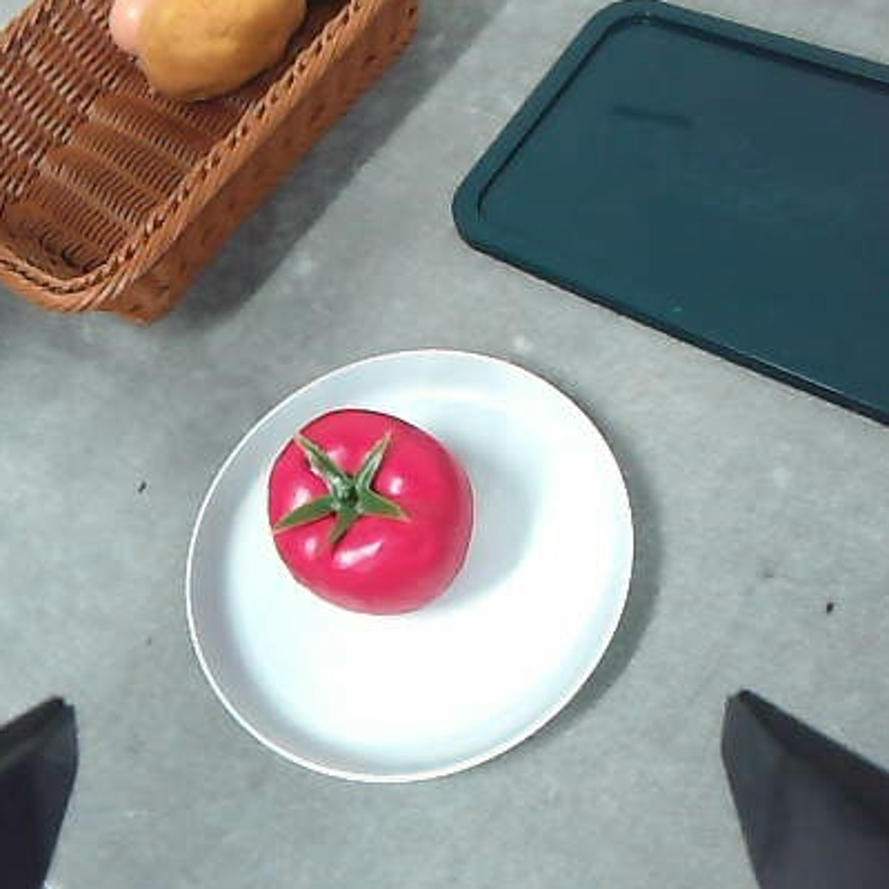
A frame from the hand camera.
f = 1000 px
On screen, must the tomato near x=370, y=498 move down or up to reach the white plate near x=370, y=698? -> Down
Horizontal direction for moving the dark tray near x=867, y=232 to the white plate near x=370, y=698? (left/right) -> Left
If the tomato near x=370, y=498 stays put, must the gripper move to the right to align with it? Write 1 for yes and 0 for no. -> 0
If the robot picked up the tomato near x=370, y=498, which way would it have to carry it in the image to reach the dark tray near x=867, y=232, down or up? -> Up
